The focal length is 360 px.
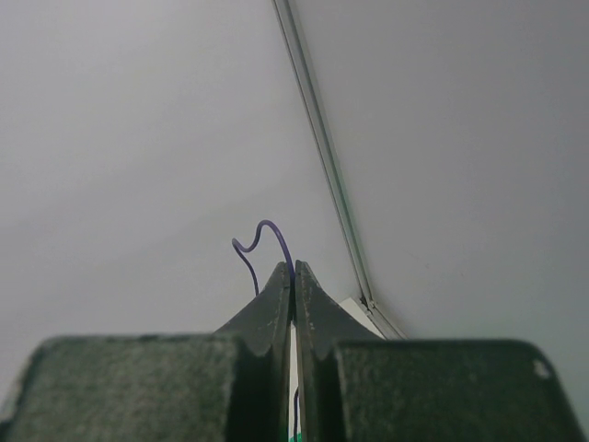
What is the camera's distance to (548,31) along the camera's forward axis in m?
0.243

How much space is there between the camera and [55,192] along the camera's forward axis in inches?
25.33

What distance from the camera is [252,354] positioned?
0.041 meters

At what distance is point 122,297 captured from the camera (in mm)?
765

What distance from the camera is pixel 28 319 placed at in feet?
2.333

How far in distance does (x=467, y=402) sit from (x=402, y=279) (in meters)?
0.740

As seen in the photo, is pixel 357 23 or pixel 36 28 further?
pixel 36 28

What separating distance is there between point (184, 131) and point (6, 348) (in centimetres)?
56.9

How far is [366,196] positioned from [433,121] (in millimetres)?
312

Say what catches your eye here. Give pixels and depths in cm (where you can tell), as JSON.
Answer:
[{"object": "enclosure frame post", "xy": [321, 138], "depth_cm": 75.9}, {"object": "thin dark strand", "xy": [266, 222]}]

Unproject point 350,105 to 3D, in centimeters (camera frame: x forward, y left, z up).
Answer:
(59.2, -9.0, 19.9)

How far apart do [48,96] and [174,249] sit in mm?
350

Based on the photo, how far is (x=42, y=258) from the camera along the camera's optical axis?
2.227ft

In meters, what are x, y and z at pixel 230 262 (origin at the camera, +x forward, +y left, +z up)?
(0.824, 0.149, -0.084)

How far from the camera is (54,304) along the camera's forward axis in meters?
0.718

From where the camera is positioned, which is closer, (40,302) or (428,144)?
(428,144)

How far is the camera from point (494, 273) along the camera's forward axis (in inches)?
16.90

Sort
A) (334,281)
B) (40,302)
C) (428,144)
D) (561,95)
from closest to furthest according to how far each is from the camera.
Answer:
1. (561,95)
2. (428,144)
3. (40,302)
4. (334,281)
